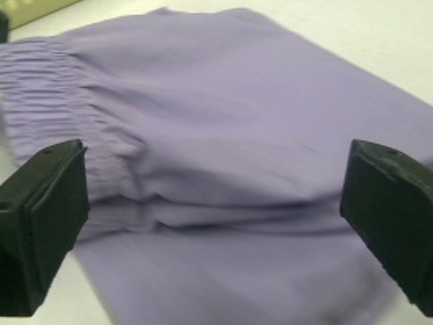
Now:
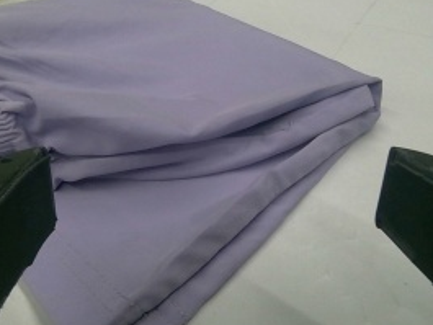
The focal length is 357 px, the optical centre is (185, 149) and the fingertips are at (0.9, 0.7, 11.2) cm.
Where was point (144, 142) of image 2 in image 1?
[253, 198]
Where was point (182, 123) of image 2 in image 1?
[292, 180]
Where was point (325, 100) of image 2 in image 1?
out of view
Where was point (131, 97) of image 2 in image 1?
[231, 141]
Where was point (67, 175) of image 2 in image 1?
[168, 219]
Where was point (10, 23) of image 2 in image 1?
[113, 48]
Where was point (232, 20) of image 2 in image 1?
[327, 54]
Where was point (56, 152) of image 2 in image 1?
[160, 197]
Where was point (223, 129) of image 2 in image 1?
[335, 191]
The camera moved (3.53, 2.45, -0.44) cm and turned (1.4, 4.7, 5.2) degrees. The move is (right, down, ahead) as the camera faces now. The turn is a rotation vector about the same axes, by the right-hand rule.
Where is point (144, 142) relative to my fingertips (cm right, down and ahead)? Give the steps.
Match in image 1: (253, 198)
Lens distortion: small
Corrected for the turn = (253, 198) rotated by (-1.4, -4.7, -5.2) degrees = (228, 201)
Shift in x = 228 − 144 = 84 px
Pixels from centre = 228 − 185 = 43 px
Depth = (focal length × move right − pixels from centre × move ahead) ÷ shift = (357 × 3.53 − 43 × (-0.44)) ÷ 84 = (1260.21 − (-18.92)) ÷ 84 = 1279.13 ÷ 84 = 15.2 cm
Right of the camera = (x − centre x) × depth ÷ focal length = (144 − 185) × 15.2 ÷ 357 = -1.7 cm
Down from the camera = (y − centre y) × depth ÷ focal length = (142 − 149) × 15.2 ÷ 357 = -0.3 cm
Offset = (right, down, depth) − fingertips = (-1.7, -0.3, 15.2) − (0.9, 0.7, 11.2) = (-2.6, -1.0, 4.0) cm
Is that point where the fingertips would close? no
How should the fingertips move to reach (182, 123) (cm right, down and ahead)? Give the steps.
Match in image 1: (292, 180)
Lens distortion: small
Corrected for the turn = (292, 180) rotated by (-1.4, -4.7, -5.2) degrees = (264, 180)
Shift in x = 264 − 182 = 82 px
Pixels from centre = 264 − 185 = 79 px
Depth = (focal length × move right − pixels from centre × move ahead) ÷ shift = (357 × 3.53 − 79 × (-0.44)) ÷ 82 = (1260.21 − (-34.76)) ÷ 82 = 1294.97 ÷ 82 = 15.8 cm
Right of the camera = (x − centre x) × depth ÷ focal length = (182 − 185) × 15.8 ÷ 357 = -0.1 cm
Down from the camera = (y − centre y) × depth ÷ focal length = (123 − 149) × 15.8 ÷ 357 = -1.2 cm
Offset = (right, down, depth) − fingertips = (-0.1, -1.2, 15.8) − (0.9, 0.7, 11.2) = (-1.0, -1.9, 4.6) cm
Is that point where the fingertips would close? no
